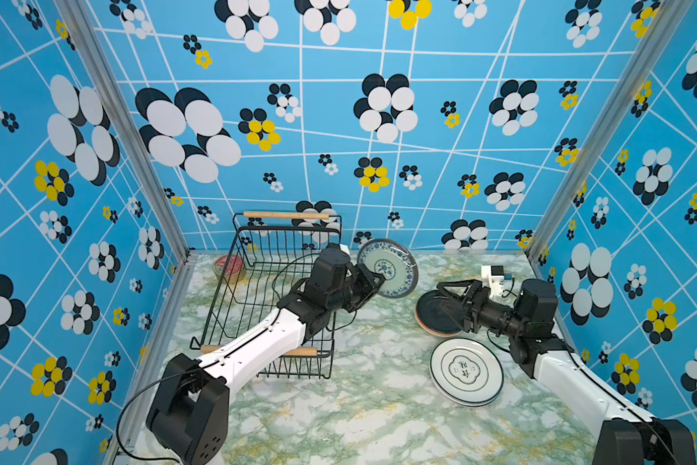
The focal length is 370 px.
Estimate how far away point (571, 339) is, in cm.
106.5
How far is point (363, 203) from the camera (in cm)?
111.4
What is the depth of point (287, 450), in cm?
83.4
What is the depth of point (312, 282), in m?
0.653
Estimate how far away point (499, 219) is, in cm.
116.7
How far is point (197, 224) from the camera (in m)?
1.186
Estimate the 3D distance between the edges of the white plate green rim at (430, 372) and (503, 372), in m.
0.184
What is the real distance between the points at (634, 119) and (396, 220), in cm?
61.9
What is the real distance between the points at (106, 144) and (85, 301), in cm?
38.8
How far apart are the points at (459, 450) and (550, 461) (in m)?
0.200
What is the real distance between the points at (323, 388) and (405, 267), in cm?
37.0
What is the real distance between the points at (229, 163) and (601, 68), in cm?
92.8
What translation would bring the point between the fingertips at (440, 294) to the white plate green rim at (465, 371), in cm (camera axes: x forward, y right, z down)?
10.5, 9.4, 19.7
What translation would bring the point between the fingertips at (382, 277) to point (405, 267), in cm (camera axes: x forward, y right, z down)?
2.7, 5.7, -2.6
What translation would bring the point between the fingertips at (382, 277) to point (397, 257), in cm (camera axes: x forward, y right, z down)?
2.8, 3.8, -4.9
